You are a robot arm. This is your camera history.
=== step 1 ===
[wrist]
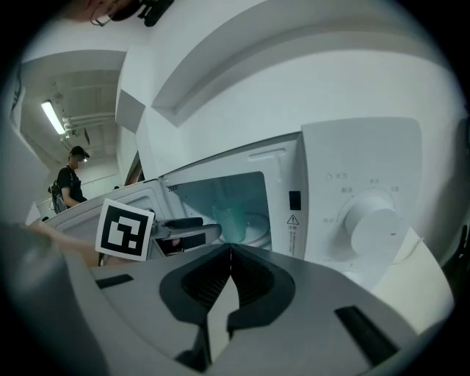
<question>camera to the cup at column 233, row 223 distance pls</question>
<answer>238 mm</answer>
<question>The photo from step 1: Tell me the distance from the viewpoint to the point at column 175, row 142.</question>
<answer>624 mm</answer>
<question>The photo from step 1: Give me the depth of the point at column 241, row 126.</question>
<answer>402 mm</answer>
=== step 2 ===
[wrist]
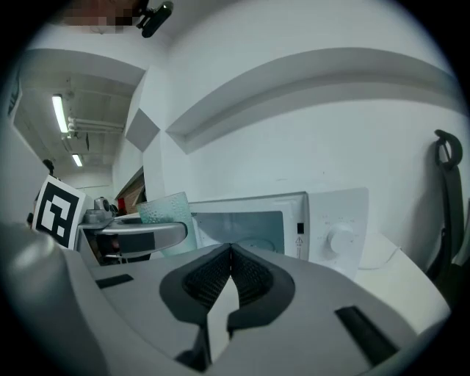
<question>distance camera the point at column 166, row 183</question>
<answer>600 mm</answer>
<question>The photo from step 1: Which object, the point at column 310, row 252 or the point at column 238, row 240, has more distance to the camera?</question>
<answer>The point at column 238, row 240</answer>
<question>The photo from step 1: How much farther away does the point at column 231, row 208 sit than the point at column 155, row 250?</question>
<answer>117 mm</answer>
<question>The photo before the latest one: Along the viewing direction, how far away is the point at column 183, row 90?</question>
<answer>466 mm</answer>
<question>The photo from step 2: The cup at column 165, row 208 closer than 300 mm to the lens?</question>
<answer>Yes</answer>
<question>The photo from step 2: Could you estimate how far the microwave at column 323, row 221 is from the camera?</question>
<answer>133 mm</answer>
